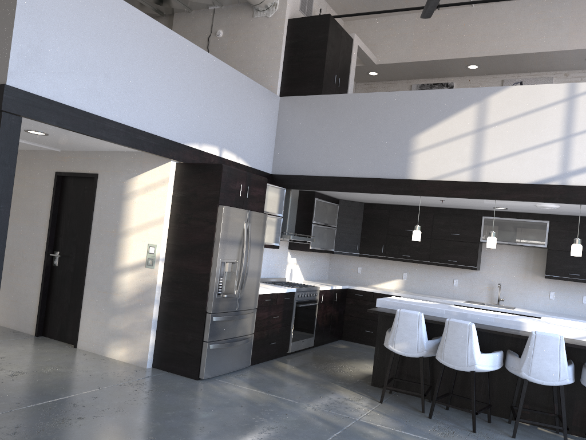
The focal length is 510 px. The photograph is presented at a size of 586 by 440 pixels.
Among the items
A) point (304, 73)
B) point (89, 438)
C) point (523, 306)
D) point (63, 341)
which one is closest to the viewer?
point (89, 438)

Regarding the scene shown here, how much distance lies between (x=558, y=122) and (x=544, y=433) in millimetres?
3165

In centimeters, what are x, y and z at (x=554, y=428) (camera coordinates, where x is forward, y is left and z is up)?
(474, -244, -187)

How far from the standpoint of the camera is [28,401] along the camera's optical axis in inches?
158

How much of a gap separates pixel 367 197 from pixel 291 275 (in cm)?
168

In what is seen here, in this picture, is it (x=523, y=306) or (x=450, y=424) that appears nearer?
(x=450, y=424)

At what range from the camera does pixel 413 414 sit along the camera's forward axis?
475 cm

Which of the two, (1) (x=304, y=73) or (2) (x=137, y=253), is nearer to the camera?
(2) (x=137, y=253)

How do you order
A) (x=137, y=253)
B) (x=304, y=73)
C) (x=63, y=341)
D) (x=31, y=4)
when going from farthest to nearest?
(x=304, y=73) → (x=63, y=341) → (x=137, y=253) → (x=31, y=4)

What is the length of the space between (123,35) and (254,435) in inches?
144

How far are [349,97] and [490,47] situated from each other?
2.68 m

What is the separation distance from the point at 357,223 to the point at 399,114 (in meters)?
2.58

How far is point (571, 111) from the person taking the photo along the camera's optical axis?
540 cm

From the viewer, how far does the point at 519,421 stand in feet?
16.0

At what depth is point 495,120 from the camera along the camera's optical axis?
576cm

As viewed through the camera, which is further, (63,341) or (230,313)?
(63,341)

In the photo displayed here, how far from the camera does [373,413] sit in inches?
183

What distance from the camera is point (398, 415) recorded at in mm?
4668

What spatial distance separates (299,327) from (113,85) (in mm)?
3831

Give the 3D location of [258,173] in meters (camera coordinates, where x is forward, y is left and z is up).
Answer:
(6.79, 0.46, 0.72)

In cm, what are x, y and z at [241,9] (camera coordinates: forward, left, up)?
(757, 77, 325)

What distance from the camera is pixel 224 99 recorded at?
19.9 ft

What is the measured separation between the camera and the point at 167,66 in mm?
5181
